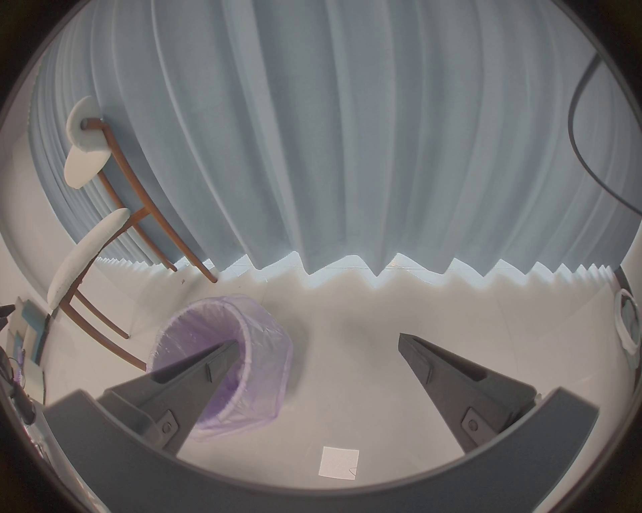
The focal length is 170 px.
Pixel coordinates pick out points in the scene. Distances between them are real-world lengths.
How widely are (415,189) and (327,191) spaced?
0.227m

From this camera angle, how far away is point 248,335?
0.787ft

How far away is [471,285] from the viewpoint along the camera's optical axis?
1.556 ft

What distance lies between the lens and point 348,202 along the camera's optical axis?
463 mm

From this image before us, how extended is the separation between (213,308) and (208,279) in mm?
477

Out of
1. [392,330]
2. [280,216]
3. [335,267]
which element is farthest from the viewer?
[335,267]

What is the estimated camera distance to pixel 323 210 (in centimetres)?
44.9

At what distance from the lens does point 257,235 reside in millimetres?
542

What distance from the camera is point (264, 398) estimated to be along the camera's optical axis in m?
0.215

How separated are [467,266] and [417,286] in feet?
0.800

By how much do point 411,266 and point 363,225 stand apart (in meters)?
0.263

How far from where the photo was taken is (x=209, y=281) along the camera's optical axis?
69.3 centimetres

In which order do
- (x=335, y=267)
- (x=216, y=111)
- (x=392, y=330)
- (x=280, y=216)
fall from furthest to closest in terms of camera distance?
(x=335, y=267) → (x=280, y=216) → (x=392, y=330) → (x=216, y=111)

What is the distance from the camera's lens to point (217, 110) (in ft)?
0.920

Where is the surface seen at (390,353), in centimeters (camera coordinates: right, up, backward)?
(18.4, -25.2, -39.4)

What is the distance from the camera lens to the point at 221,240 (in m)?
0.609

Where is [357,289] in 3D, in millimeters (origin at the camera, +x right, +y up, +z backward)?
(123, -108, -555)

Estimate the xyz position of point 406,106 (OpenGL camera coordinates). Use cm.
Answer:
(14.4, 25.0, -21.2)

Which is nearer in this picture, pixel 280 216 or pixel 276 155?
pixel 276 155

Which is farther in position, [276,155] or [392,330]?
[392,330]

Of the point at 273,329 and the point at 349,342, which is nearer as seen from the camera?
the point at 273,329

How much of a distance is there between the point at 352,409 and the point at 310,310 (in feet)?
0.988

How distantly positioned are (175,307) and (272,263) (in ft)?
1.648
